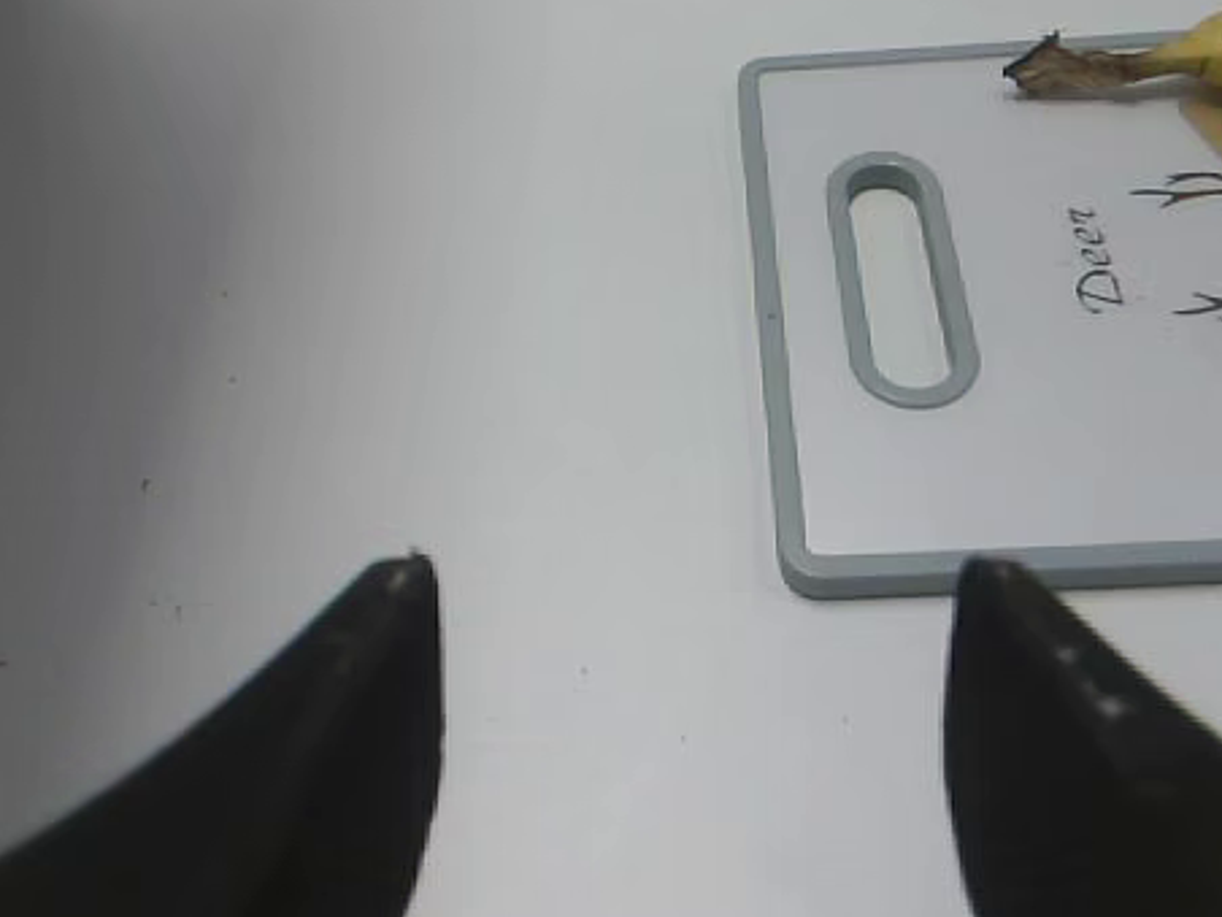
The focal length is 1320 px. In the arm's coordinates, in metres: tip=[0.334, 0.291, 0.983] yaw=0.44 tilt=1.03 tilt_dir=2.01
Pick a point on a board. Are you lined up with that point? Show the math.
Board: pixel (877, 482)
Spot straight below the gripper: below the picture
Error right in the picture ≈ 0.059 m
Error up in the picture ≈ 0.154 m
Picture right, in the arm's axes = (cos(yaw), sin(yaw)) = (cos(0.44), sin(0.44)) = (0.905, 0.426)
Picture up, in the arm's axes = (-sin(yaw), cos(yaw)) = (-0.426, 0.905)
Move = error right * picture right + error up * picture up = 0.059 * (0.905, 0.426) + 0.154 * (-0.426, 0.905) = (-0.012, 0.165) m
Goal = tip + move = (0.334, 0.291) + (-0.012, 0.165) = (0.322, 0.456) m
Distance to move = sqrt((-0.012)^2 + 0.165^2) = 0.165 m
Lined up (within 0.02 m)? 0.165 >= 0.02, so no
